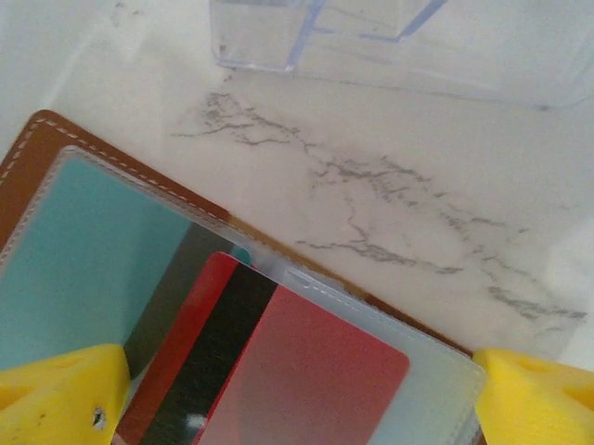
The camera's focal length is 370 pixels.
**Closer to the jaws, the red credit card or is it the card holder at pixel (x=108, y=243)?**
The red credit card

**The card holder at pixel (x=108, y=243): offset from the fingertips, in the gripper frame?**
Left 4.9 cm, up 2.8 cm and forward 1.3 cm

